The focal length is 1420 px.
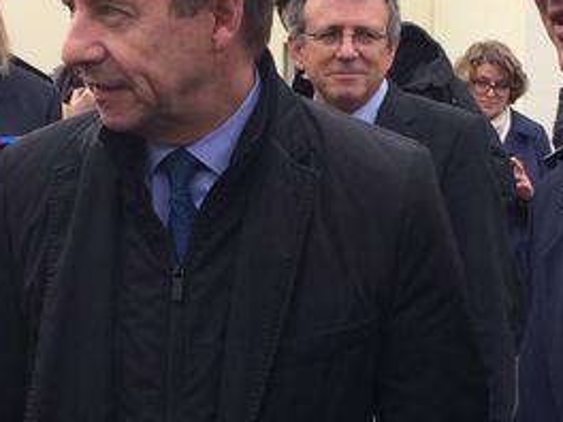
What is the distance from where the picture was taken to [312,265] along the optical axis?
7.36 feet

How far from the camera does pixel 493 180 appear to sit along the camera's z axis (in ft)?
13.0

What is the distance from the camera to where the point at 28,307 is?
234 cm

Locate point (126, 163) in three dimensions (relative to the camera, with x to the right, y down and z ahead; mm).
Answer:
(-246, -76, 2271)

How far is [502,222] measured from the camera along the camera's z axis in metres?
3.97

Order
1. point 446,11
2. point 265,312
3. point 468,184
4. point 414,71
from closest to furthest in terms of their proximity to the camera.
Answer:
point 265,312, point 468,184, point 414,71, point 446,11

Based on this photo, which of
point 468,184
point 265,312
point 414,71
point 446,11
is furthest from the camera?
point 446,11

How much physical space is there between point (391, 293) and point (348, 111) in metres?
1.92

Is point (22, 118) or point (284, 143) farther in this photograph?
point (22, 118)

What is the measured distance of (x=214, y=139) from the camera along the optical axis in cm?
231

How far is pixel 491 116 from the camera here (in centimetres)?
721

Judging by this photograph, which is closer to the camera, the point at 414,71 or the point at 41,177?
the point at 41,177

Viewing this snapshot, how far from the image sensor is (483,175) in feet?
13.0

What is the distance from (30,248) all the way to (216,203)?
1.12 feet

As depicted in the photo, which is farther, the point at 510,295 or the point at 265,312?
the point at 510,295

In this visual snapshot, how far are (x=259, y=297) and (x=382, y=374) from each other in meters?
0.27

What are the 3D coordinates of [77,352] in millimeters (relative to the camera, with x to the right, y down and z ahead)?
(-317, 221, 2214)

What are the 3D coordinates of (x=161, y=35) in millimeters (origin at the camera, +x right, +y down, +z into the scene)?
(-184, -269, 2191)

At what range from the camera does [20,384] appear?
238 cm

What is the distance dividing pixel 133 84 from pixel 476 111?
2409mm

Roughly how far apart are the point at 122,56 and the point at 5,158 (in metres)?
0.40

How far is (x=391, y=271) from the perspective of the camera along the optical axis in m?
2.28

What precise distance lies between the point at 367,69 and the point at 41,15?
360 inches
